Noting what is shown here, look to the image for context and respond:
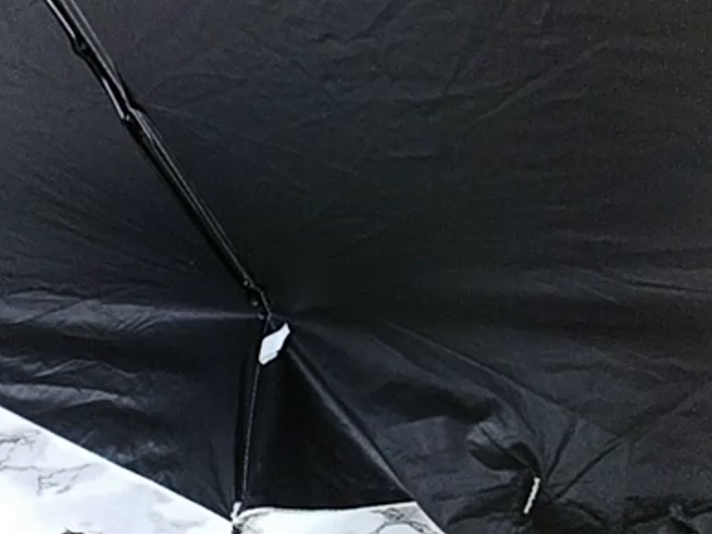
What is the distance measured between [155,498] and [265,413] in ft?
0.223

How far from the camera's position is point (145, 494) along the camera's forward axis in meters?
0.269

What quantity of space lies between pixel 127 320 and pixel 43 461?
8.9cm

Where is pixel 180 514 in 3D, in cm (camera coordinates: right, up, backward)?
(-7.9, -11.1, -26.3)

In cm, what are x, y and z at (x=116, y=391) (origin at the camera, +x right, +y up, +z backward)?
(-12.2, -6.4, -30.4)

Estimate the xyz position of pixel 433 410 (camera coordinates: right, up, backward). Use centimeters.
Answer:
(3.4, -6.3, -27.2)

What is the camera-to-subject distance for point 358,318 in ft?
0.931

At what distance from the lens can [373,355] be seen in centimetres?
28.9

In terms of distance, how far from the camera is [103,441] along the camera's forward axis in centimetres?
28.9

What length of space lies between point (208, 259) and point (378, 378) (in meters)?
0.099

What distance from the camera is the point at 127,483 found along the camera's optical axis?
0.900 feet

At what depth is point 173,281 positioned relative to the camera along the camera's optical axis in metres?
0.311

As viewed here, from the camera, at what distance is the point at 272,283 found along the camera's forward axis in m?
0.298

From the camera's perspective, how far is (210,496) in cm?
27.2

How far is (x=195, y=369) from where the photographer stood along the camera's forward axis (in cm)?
31.4
